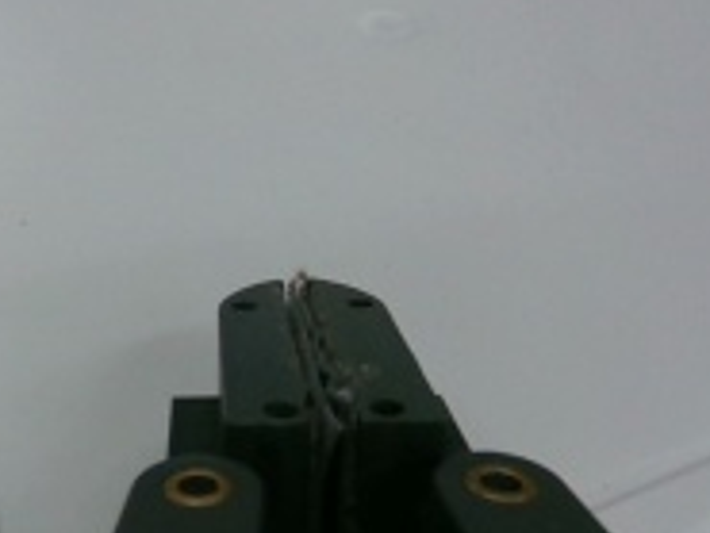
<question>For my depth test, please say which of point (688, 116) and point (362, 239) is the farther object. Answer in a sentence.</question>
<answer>Seen from the camera, of point (688, 116) and point (362, 239) the further one is point (688, 116).</answer>
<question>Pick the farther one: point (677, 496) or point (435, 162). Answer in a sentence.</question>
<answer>Of point (677, 496) and point (435, 162), the one with the larger depth is point (435, 162).</answer>
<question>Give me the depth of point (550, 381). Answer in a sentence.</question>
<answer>In this image, the depth of point (550, 381) is roughly 125 mm.</answer>
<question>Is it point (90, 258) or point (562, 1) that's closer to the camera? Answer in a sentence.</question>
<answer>Of point (90, 258) and point (562, 1), the camera is closer to point (90, 258).</answer>
